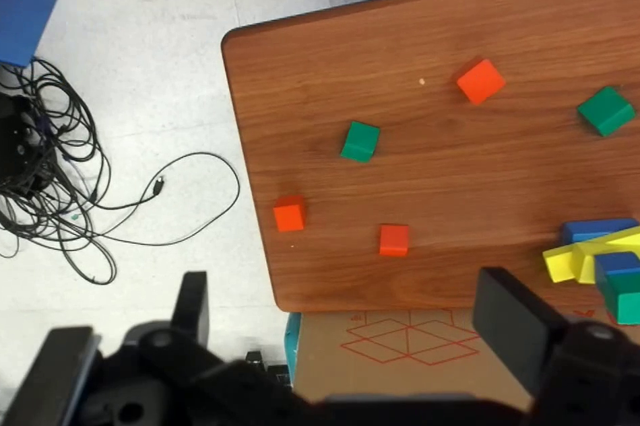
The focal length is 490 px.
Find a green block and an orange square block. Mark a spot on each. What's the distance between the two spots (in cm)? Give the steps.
Green block: at (360, 142), depth ≈ 50.0 cm
Orange square block: at (289, 215), depth ≈ 54.9 cm
Difference across the image ≈ 10.0 cm
Depth difference = 54.9 - 50.0 = 4.9 cm
Total distance = √(difference across the image² + depth difference²) = √(10.0² + 4.9²) = 11.1 cm
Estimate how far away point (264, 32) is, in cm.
48.9
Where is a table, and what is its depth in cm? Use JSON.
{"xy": [475, 174], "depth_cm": 50.0}
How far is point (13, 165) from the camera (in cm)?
146.0
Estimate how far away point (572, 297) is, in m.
0.538
